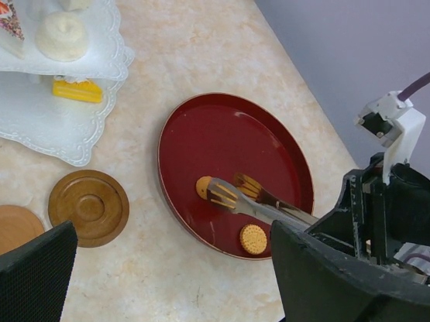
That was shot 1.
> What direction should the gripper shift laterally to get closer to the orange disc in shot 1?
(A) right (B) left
B
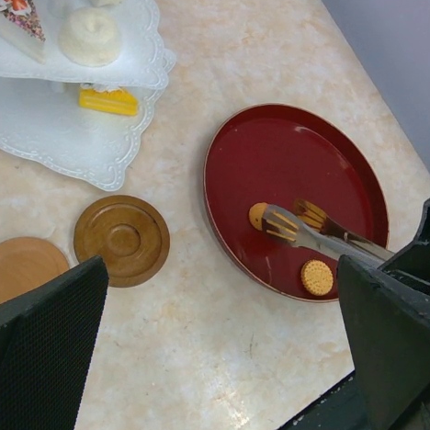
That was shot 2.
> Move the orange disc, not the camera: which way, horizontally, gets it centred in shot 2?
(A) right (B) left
A
